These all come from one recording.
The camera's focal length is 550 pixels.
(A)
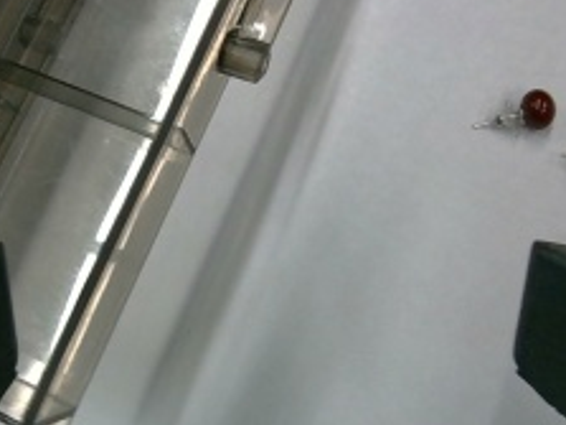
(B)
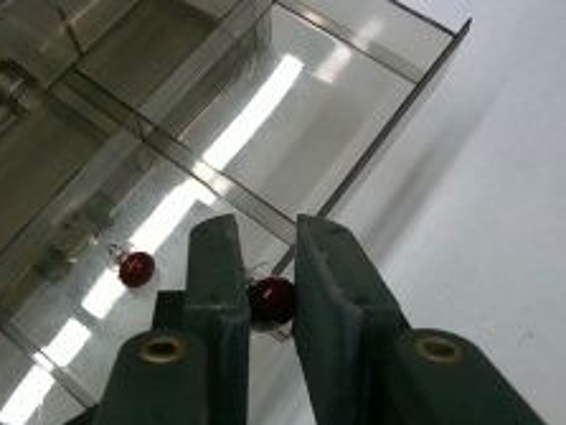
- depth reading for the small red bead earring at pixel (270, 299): 0.097 m.
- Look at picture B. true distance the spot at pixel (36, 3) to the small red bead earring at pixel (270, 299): 0.091 m.
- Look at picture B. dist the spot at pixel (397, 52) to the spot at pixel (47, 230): 0.126 m.
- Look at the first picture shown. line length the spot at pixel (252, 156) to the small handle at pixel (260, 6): 0.051 m.
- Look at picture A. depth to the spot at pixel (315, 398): 0.156 m.
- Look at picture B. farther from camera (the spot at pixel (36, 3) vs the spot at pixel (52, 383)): The spot at pixel (52, 383).
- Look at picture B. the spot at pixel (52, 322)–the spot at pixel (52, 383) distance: 0.022 m.
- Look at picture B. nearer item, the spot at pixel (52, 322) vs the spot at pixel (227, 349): The spot at pixel (227, 349).
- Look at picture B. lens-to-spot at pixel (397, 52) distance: 0.182 m.
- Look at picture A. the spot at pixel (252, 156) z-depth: 0.176 m.
